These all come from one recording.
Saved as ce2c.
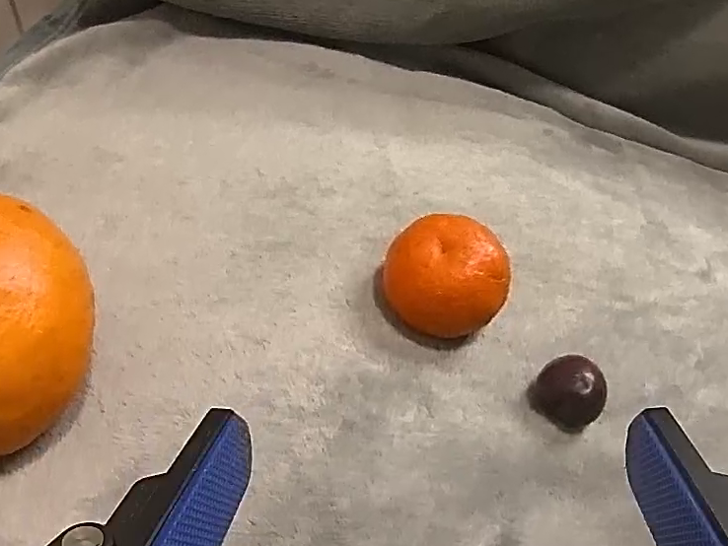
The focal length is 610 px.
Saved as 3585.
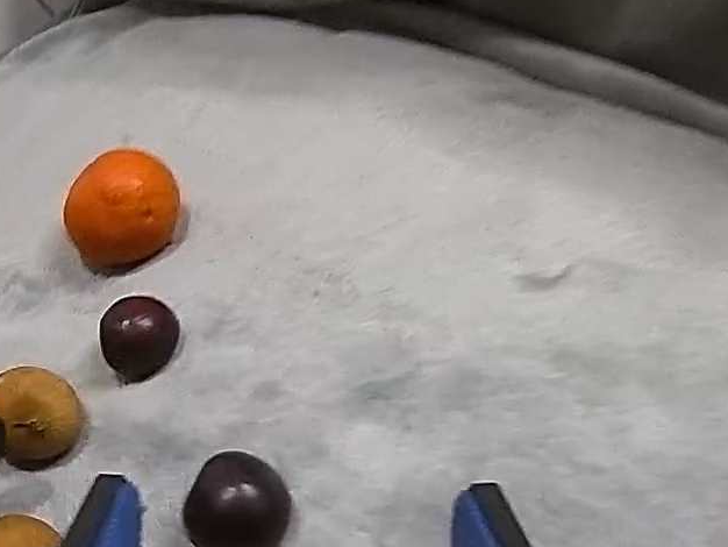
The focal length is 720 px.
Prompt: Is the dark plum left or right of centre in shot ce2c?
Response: right

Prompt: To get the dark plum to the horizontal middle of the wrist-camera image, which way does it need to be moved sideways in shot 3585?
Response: right

